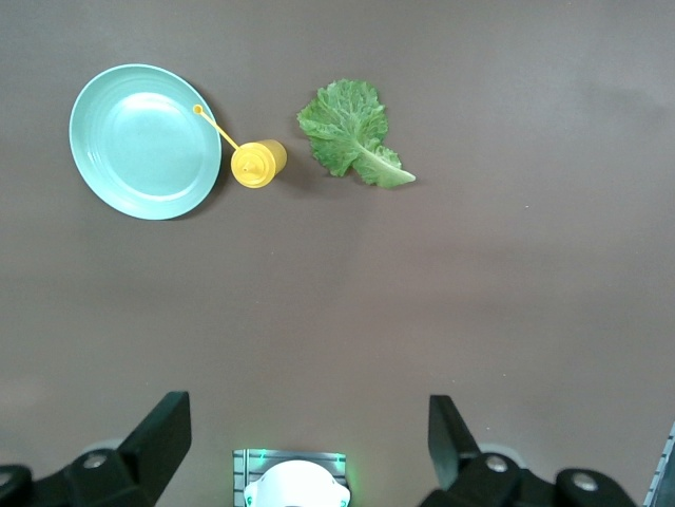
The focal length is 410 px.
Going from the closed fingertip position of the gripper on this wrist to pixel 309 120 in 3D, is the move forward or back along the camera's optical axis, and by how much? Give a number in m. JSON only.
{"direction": "forward", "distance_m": 0.375}

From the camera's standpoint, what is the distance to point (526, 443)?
71.5 centimetres

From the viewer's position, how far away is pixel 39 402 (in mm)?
674

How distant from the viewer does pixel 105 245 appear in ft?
1.972

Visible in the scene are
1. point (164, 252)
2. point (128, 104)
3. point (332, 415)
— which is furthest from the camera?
point (332, 415)

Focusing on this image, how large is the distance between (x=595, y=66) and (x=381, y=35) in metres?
0.291

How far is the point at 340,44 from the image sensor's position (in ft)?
1.741

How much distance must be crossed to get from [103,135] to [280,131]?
238 mm

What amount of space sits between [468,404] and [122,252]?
0.605 metres

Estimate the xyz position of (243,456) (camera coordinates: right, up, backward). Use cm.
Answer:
(-17.1, -35.4, -71.3)

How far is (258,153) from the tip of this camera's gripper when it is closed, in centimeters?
31.8

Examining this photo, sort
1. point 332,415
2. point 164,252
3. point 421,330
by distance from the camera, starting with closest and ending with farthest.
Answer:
point 164,252, point 421,330, point 332,415

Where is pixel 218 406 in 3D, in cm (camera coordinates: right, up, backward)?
(-20.4, -25.3, -68.3)

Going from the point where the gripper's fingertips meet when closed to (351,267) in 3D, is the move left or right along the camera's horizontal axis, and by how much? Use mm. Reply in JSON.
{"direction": "right", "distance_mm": 28}

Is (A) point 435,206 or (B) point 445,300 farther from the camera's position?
(B) point 445,300

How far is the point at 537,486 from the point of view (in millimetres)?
102

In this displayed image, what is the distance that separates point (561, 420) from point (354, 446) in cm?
36.2

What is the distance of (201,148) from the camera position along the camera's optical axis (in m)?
0.557

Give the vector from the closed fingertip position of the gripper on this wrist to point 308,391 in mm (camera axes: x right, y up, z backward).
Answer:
(-42, -166, -513)

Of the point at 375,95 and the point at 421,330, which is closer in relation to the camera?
the point at 375,95

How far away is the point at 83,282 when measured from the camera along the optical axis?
61.7 cm

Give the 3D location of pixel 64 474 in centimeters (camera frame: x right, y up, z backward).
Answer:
(-6.9, -5.5, -10.2)

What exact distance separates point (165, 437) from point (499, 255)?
574mm

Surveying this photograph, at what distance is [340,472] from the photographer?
72.6cm

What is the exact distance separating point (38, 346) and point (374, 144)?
2.013 ft

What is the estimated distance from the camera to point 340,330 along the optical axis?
64.6cm

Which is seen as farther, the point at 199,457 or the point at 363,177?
the point at 199,457
